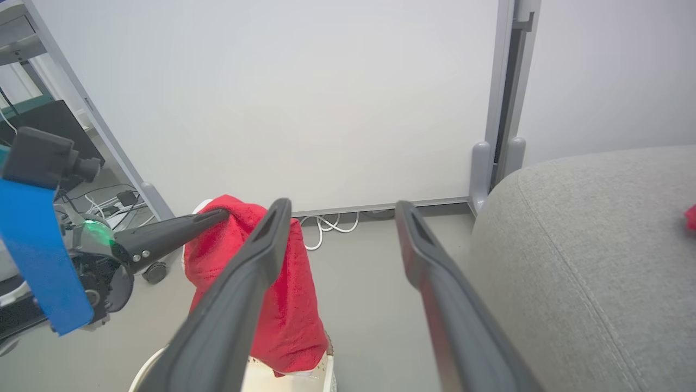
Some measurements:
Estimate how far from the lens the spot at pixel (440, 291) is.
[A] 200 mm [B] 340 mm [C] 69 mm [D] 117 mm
C

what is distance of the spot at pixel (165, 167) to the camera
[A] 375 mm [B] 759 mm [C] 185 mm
B

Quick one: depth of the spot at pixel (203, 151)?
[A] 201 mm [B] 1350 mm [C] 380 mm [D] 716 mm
D

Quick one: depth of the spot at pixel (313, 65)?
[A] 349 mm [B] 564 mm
B

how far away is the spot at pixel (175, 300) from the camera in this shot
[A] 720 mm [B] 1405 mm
A

